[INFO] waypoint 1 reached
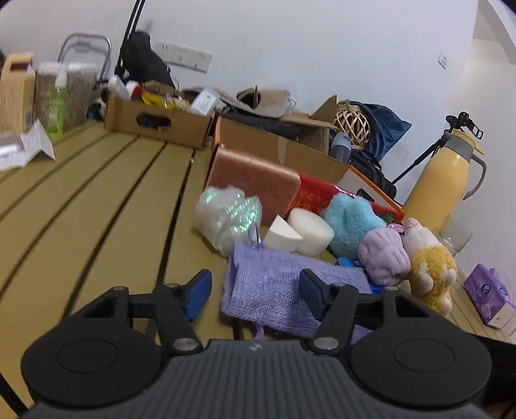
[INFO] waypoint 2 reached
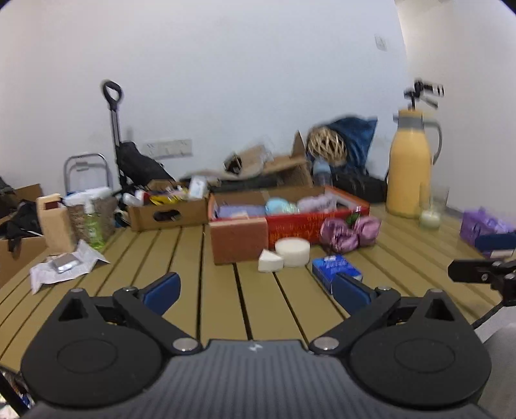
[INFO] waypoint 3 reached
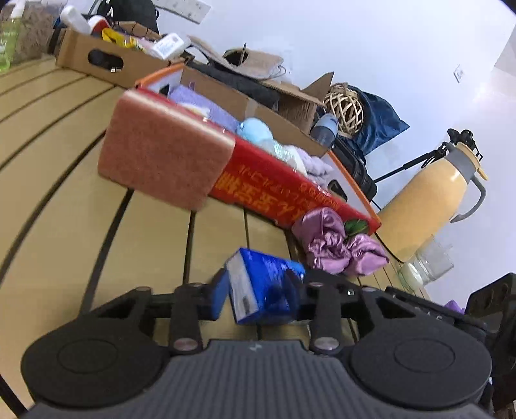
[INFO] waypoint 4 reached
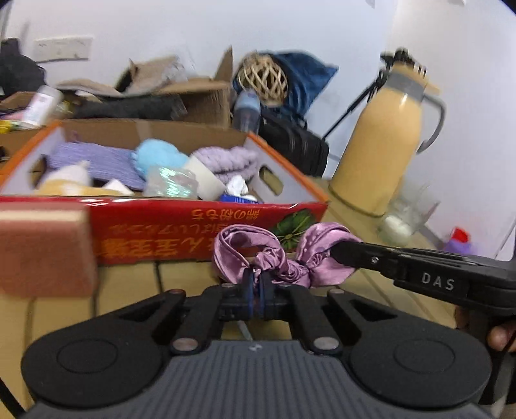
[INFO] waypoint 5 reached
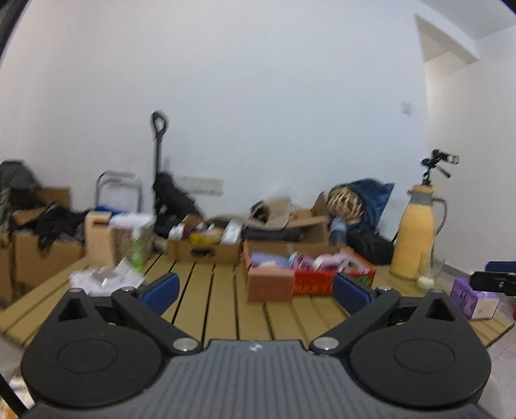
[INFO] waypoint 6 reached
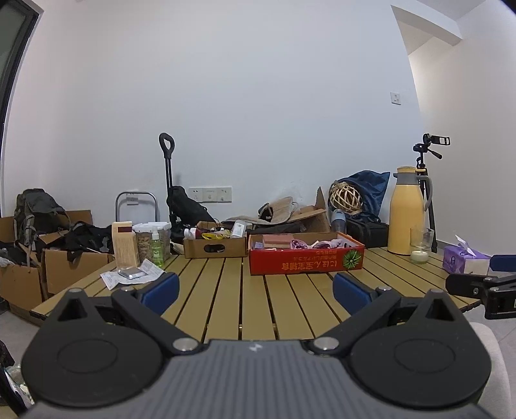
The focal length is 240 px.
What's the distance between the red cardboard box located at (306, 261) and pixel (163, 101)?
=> Roughly 129.2 cm in a straight line.
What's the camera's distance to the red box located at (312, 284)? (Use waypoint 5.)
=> Maybe 52.9 cm.
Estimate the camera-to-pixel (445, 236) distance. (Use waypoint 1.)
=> 41.7 cm from the camera.
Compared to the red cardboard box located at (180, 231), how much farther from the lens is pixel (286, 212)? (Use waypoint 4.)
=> 3.5 cm behind.
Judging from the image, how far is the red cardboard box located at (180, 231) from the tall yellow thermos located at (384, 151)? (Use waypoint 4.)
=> Approximately 37.4 cm.
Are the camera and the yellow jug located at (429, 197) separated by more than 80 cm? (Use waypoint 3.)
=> nope
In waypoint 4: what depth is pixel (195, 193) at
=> About 23.2 cm from the camera.
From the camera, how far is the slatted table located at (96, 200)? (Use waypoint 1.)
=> It's roughly 21.0 cm from the lens.
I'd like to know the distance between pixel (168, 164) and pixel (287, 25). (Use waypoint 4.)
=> It's about 89.8 cm.
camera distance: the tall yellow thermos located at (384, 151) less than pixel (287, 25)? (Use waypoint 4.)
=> yep
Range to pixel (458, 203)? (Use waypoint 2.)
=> 157.5 cm.
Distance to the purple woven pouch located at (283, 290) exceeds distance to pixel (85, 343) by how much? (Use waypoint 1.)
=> The purple woven pouch located at (283, 290) sits 10.7 cm further back.
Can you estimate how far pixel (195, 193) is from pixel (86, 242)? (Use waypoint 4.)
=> Estimated: 12.4 cm.
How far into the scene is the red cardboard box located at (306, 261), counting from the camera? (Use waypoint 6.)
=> Approximately 62.0 cm.
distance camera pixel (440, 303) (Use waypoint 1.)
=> Depth: 20.6 cm.
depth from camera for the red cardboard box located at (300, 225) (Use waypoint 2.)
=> Roughly 44.3 cm from the viewpoint.
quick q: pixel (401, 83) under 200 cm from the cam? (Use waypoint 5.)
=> yep
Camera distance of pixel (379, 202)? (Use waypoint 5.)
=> I'd estimate 114.1 cm.
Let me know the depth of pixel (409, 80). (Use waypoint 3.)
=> Pixel (409, 80) sits about 85.7 cm away.
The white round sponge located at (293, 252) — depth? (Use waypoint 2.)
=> The camera is 38.4 cm from the white round sponge located at (293, 252).
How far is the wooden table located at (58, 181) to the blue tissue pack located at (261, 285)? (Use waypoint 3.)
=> approx 17.2 cm
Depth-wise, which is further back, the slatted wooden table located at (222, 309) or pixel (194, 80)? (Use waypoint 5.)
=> Farther: pixel (194, 80)
